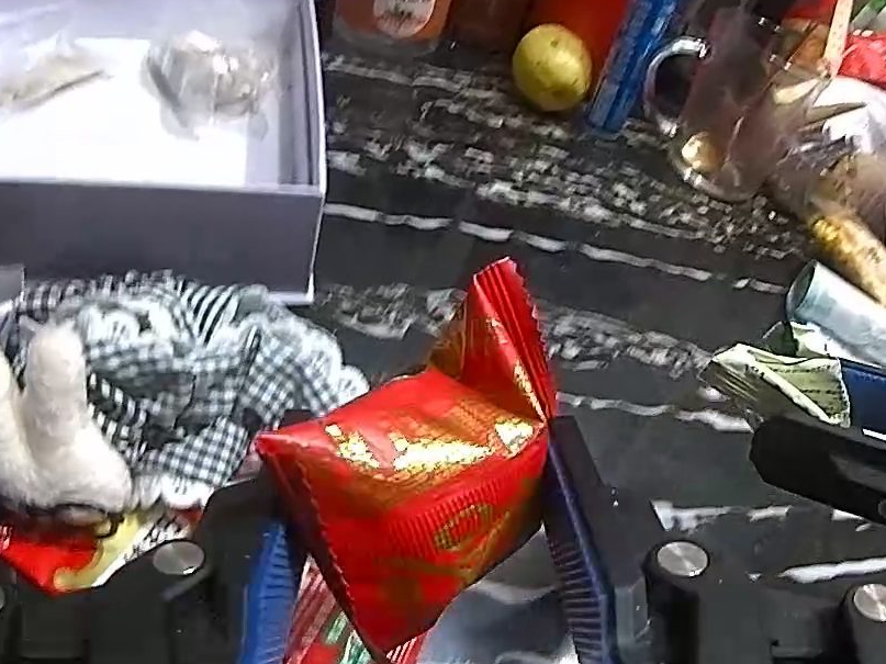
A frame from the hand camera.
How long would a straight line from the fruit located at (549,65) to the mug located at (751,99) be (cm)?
about 13.5 cm

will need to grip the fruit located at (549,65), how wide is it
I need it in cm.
about 5.7 cm

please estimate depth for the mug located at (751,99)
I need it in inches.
about 15.3 in

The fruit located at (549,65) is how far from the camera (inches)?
about 16.5 in

